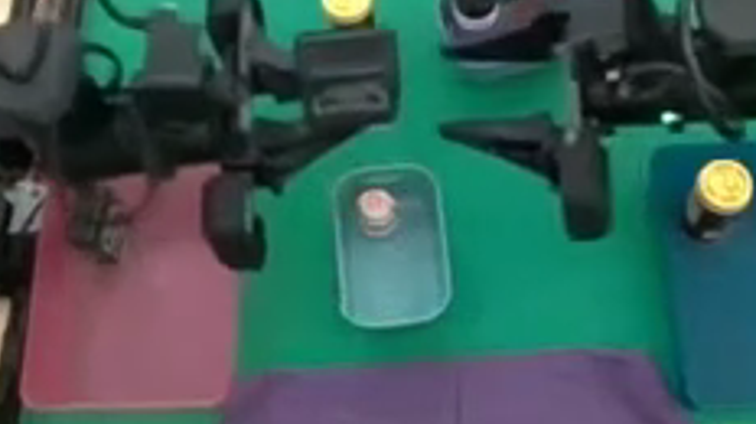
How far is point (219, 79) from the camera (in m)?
0.65
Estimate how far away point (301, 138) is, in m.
0.63
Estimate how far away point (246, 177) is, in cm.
62.2
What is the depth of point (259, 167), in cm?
61.3
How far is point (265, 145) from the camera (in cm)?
61.4
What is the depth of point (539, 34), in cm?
64.5
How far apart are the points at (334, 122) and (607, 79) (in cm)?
17.7
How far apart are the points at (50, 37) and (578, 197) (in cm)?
30.4
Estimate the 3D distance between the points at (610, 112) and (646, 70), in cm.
7.0
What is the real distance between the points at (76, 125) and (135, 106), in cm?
4.2
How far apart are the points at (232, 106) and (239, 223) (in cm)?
8.7
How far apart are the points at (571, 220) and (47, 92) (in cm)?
29.7
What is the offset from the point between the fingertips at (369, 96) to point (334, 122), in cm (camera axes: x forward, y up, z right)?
-1.5, -1.6, -2.1
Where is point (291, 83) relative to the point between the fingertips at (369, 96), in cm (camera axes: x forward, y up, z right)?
1.0, 0.8, -5.0
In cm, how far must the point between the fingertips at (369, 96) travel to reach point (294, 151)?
5.8
